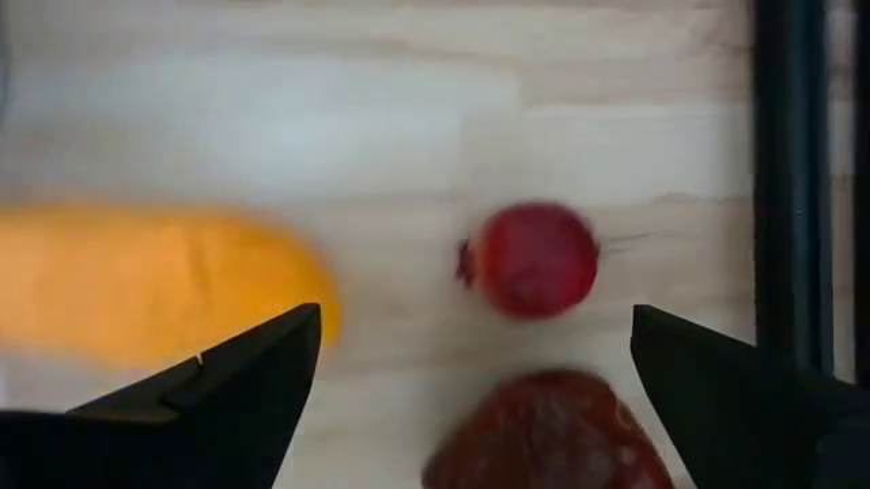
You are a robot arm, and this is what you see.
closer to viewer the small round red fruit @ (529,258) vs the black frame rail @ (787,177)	small round red fruit
